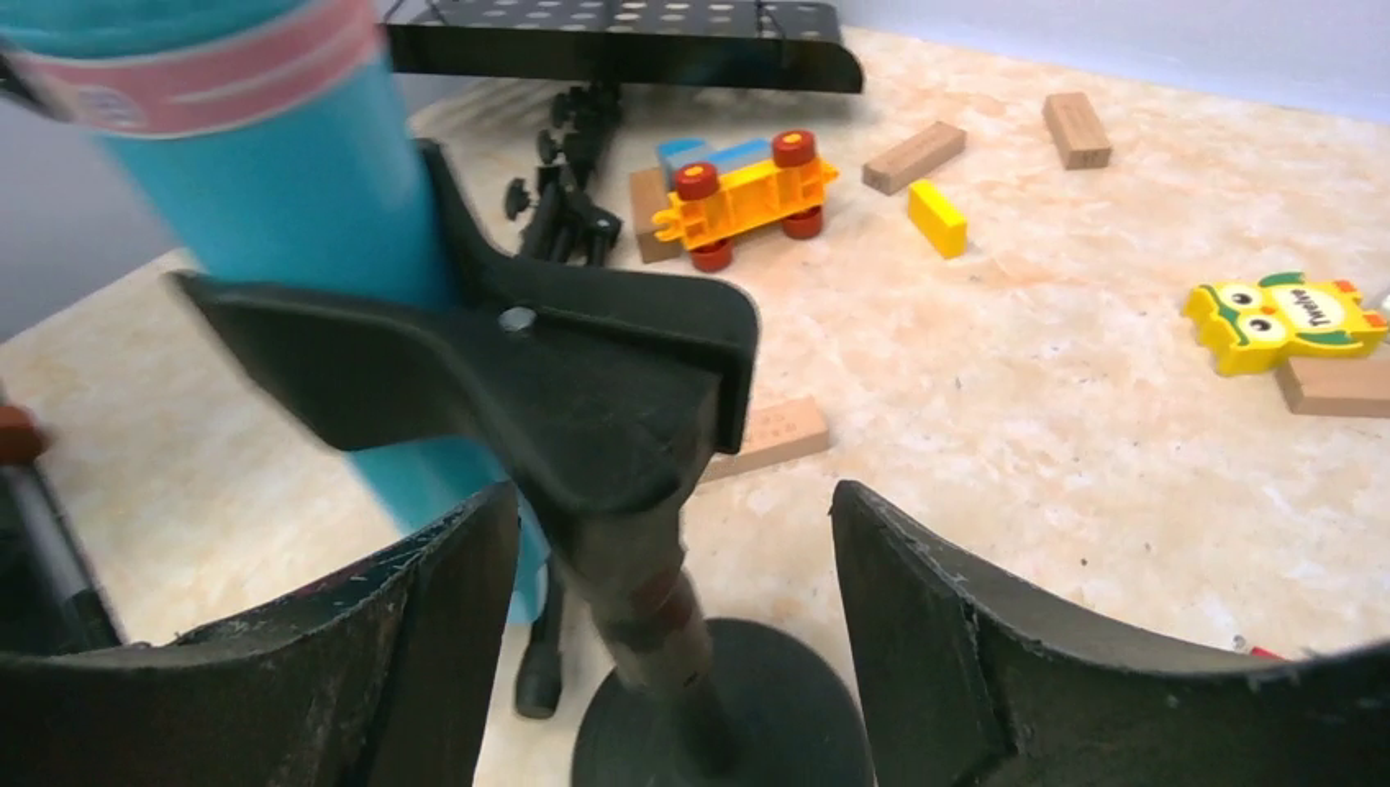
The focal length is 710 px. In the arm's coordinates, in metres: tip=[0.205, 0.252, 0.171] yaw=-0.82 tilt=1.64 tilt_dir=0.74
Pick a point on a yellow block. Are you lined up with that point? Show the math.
Yellow block: pixel (933, 213)
Going straight down, the gripper lands at: (745, 738)
Offset right in the picture ≈ 0.129 m
Offset up in the picture ≈ 0.287 m
Picture right, in the arm's axes = (cos(yaw), sin(yaw)) = (cos(-0.82), sin(-0.82)) = (0.682, -0.731)
Picture up, in the arm's axes = (-sin(yaw), cos(yaw)) = (0.731, 0.682)
Move = offset right × picture right + offset up × picture up = 0.129 × (0.682, -0.731) + 0.287 × (0.731, 0.682) = (0.298, 0.101) m
Target = tip + move = (0.205, 0.252) + (0.298, 0.101) = (0.503, 0.353) m
Length of the move = √(0.298² + 0.101²) = 0.315 m
Lined up (within 0.02 m)? 0.315 ≥ 0.02, so no
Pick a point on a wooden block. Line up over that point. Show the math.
Wooden block: pixel (910, 163)
Going straight down, the gripper lands at: (745, 738)
Offset right in the picture ≈ 0.131 m
Offset up in the picture ≈ 0.354 m
Picture right, in the arm's axes = (cos(yaw), sin(yaw)) = (cos(-0.82), sin(-0.82)) = (0.682, -0.731)
Picture up, in the arm's axes = (-sin(yaw), cos(yaw)) = (0.731, 0.682)
Move = offset right × picture right + offset up × picture up = 0.131 × (0.682, -0.731) + 0.354 × (0.731, 0.682) = (0.348, 0.146) m
Target = tip + move = (0.205, 0.252) + (0.348, 0.146) = (0.553, 0.398) m
Length of the move = √(0.348² + 0.146²) = 0.377 m
Lined up to begin with (within 0.02 m)? 0.377 ≥ 0.02, so no
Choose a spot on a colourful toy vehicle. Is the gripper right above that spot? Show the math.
Colourful toy vehicle: pixel (764, 189)
Going straight down, the gripper lands at: (745, 738)
Offset right in the picture ≈ 0.030 m
Offset up in the picture ≈ 0.307 m
Picture right, in the arm's axes = (cos(yaw), sin(yaw)) = (cos(-0.82), sin(-0.82)) = (0.682, -0.731)
Picture up, in the arm's axes = (-sin(yaw), cos(yaw)) = (0.731, 0.682)
Move = offset right × picture right + offset up × picture up = 0.030 × (0.682, -0.731) + 0.307 × (0.731, 0.682) = (0.245, 0.187) m
Target = tip + move = (0.205, 0.252) + (0.245, 0.187) = (0.450, 0.439) m
Length of the move = √(0.245² + 0.187²) = 0.308 m
Lined up (within 0.02 m)? 0.308 ≥ 0.02, so no
